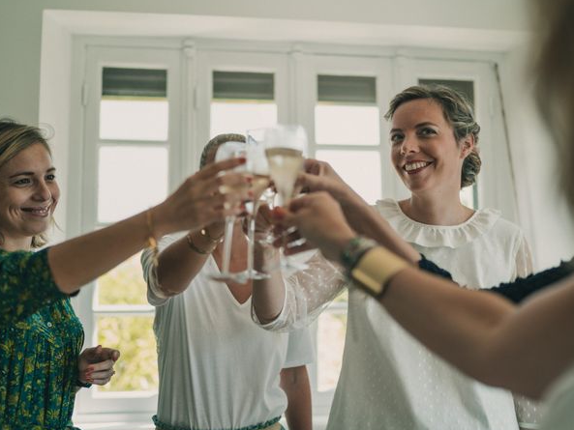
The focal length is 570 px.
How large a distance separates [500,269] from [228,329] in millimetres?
787

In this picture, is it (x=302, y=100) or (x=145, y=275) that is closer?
(x=145, y=275)

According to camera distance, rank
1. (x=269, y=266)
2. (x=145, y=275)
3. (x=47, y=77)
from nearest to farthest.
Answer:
(x=269, y=266)
(x=145, y=275)
(x=47, y=77)

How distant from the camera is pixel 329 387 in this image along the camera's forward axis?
2.63 metres

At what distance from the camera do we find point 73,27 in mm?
2581

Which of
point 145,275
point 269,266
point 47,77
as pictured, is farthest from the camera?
point 47,77

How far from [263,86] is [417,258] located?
5.62ft

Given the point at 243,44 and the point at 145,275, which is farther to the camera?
the point at 243,44

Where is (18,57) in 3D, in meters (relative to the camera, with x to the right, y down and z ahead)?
(-1.12, -0.66, 2.37)

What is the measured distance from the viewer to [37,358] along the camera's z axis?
136cm

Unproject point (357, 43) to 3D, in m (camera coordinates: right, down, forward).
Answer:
(0.35, -0.85, 2.79)

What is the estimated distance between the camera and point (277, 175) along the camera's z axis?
0.89 m

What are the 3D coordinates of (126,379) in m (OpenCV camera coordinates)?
(-0.73, 0.75, 2.55)

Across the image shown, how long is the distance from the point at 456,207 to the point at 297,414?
2.82ft

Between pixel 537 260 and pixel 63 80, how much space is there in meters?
2.36

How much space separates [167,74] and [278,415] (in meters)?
1.70

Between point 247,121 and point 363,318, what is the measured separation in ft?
4.93

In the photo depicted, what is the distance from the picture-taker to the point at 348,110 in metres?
2.78

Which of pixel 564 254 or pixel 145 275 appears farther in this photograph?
pixel 564 254

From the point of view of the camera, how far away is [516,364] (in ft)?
2.02

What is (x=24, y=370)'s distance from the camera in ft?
4.35

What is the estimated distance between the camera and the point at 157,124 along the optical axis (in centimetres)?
266

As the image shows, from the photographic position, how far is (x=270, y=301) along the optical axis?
4.42ft
